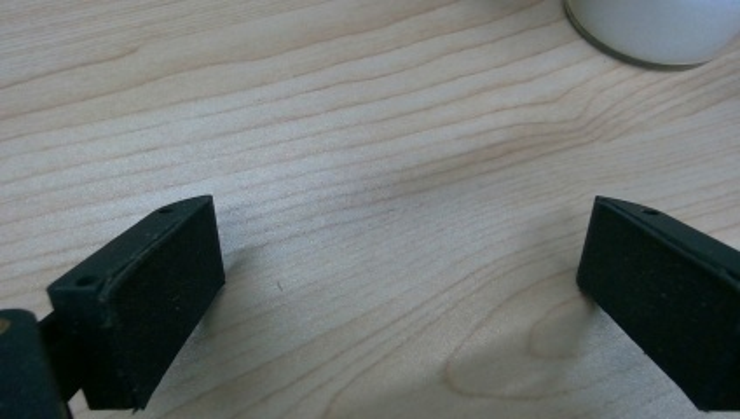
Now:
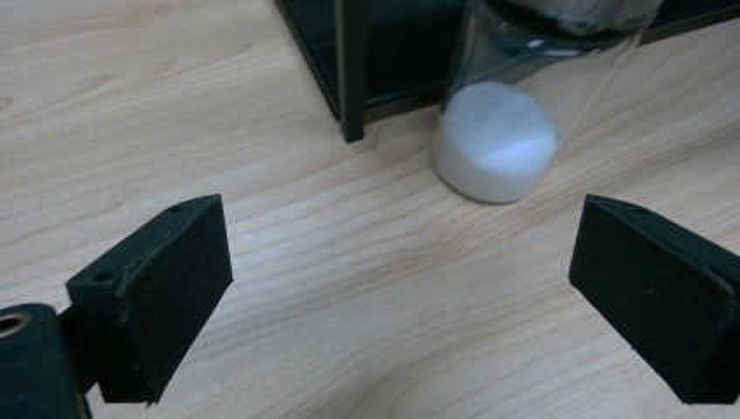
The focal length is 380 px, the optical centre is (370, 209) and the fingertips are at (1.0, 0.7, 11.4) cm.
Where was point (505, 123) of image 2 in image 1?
out of view
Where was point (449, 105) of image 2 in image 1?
out of view
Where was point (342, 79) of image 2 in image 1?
out of view
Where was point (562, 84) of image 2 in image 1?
out of view
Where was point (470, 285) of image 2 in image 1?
[635, 173]
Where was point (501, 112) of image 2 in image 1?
out of view
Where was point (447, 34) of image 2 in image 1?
out of view
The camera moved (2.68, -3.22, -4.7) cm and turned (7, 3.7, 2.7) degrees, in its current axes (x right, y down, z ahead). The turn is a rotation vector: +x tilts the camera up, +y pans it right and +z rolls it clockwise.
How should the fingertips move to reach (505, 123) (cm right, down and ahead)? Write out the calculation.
In image 1: out of view, so can't triangulate
Depth by eye ~ 14.1 cm
Right of the camera = (x - centre x) * depth / focal length = (505 - 370) * 14.1 / 380 = 5.0 cm
Down from the camera = (y - centre y) * depth / focal length = (123 - 209) * 14.1 / 380 = -3.2 cm
From the fingertips = (right, down, depth) - fingertips = (5.0, -3.2, 14.1) - (1.0, 0.7, 11.4) = (4.0, -3.9, 2.7) cm
Is that point where the fingertips would close? no
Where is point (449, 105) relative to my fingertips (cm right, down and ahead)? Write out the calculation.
In image 1: out of view, so can't triangulate
Depth by eye ~ 16.0 cm
Right of the camera = (x - centre x) * depth / focal length = (449 - 370) * 16.0 / 380 = 3.3 cm
Down from the camera = (y - centre y) * depth / focal length = (105 - 209) * 16.0 / 380 = -4.4 cm
From the fingertips = (right, down, depth) - fingertips = (3.3, -4.4, 16.0) - (1.0, 0.7, 11.4) = (2.3, -5.1, 4.6) cm
Is that point where the fingertips would close? no
